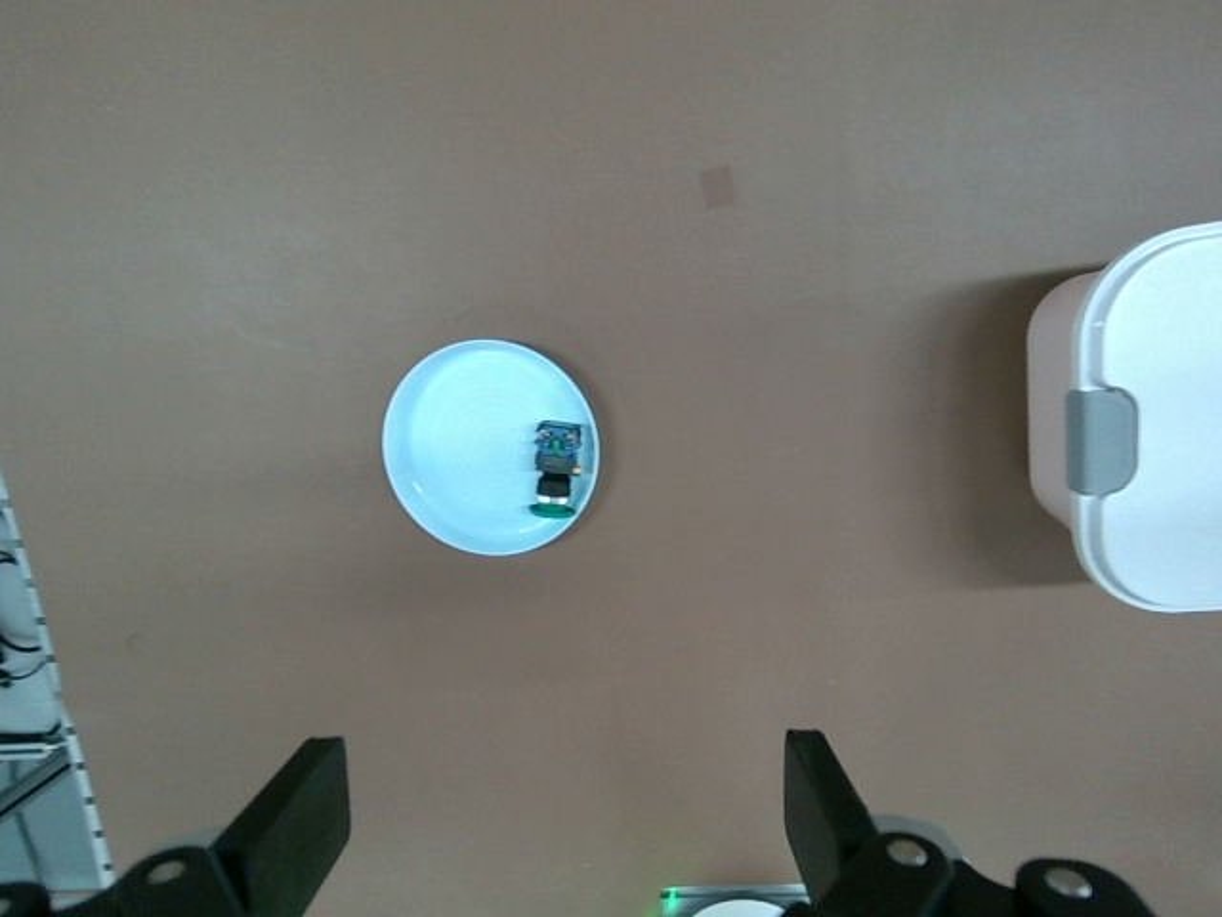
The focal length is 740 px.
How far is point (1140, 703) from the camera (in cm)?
62.4
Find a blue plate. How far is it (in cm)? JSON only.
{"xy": [449, 478], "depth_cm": 64.0}
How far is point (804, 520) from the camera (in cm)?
62.1
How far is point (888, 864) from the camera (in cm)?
10.1
